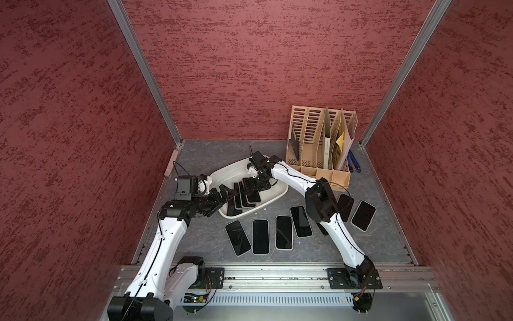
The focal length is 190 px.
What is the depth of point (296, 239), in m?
0.85
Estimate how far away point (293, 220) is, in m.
0.90
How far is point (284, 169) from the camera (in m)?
0.72
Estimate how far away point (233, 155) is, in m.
1.17
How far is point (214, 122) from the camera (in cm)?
116.5
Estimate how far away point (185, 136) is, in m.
1.25
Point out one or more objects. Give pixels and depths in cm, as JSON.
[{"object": "dark blue booklet", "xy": [294, 141], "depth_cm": 113.5}]
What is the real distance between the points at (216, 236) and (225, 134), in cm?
63.2
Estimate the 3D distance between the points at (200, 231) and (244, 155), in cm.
48.9
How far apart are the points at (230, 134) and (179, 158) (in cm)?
33.9
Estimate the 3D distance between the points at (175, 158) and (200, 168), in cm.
16.8
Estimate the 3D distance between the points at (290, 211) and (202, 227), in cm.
41.8
